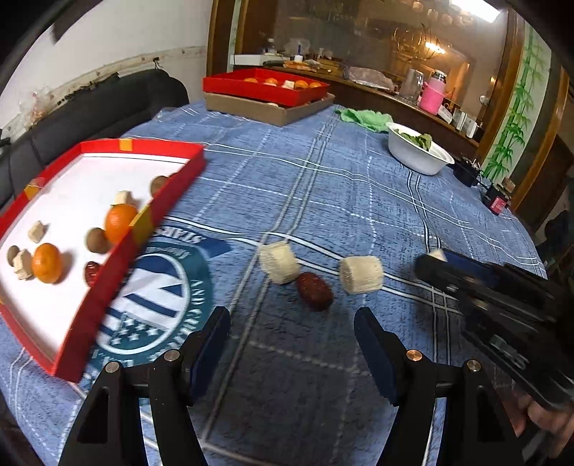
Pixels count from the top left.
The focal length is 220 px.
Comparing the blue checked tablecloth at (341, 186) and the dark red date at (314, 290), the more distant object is the blue checked tablecloth.
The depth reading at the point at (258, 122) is 35.1 centimetres.
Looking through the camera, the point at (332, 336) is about 13.2 centimetres away.
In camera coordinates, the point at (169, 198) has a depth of 17.5 centimetres.
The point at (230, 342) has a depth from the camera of 12.1 centimetres.
